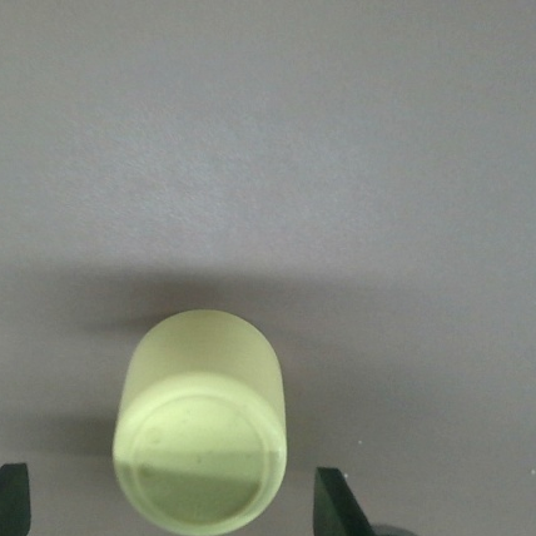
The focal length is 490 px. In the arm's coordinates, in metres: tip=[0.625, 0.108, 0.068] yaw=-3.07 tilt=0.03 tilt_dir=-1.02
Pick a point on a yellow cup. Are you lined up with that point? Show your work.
Yellow cup: at (201, 425)
Where the gripper would land: (176, 478)
Gap right in the image: about 0.009 m
Gap up in the image: about 0.023 m
Image right, in the arm's axes = (cos(yaw), sin(yaw)) = (cos(-3.07), sin(-3.07)) = (-0.997, -0.072)
Image up, in the arm's axes = (-sin(yaw), cos(yaw)) = (0.072, -0.997)
Move = gap right * image right + gap up * image up = 0.009 * (-0.997, -0.072) + 0.023 * (0.072, -0.997) = (-0.007, -0.024) m
New position = tip + move = (0.625, 0.108) + (-0.007, -0.024) = (0.618, 0.084) m
Length of the move = sqrt((-0.007)^2 + (-0.024)^2) = 0.025 m
Lined up (within 0.02 m)? 0.025 >= 0.02, so no
